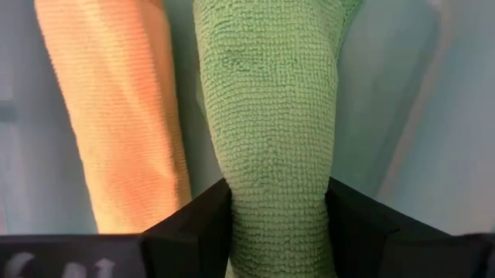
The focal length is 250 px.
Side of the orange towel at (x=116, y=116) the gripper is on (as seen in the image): right
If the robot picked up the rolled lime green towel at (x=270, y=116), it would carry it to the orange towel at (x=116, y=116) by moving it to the left in the frame.
